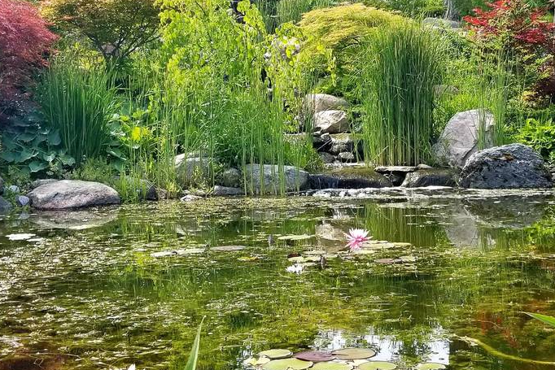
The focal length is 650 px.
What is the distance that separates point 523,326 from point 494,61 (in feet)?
26.1

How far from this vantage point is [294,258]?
3001mm

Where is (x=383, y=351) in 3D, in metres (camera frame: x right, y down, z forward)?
(0.28, 0.43, 1.73)

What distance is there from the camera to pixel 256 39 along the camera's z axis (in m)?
7.18

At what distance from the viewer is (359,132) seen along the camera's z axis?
308 inches

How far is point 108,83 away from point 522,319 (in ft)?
24.3

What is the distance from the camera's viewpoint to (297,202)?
5.46m

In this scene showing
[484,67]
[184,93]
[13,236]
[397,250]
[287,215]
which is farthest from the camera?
[484,67]

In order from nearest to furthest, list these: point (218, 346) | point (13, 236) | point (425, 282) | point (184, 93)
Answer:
point (218, 346), point (425, 282), point (13, 236), point (184, 93)

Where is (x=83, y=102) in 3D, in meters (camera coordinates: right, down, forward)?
(-1.98, -0.84, 6.54)

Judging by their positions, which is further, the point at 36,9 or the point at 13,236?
the point at 36,9

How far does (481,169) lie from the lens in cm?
652

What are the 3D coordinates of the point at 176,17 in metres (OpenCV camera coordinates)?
(-0.95, -1.59, 6.09)

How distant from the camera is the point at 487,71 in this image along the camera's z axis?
7357mm

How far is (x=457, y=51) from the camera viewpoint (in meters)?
9.72

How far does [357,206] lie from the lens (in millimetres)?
5235

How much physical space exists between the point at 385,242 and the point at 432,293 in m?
1.03

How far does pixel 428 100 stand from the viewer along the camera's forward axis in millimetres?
7024

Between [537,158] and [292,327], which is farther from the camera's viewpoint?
[537,158]

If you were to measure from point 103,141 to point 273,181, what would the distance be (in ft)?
6.40

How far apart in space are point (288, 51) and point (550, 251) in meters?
3.67

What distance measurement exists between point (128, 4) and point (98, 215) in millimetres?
4578

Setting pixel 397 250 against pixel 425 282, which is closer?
pixel 425 282
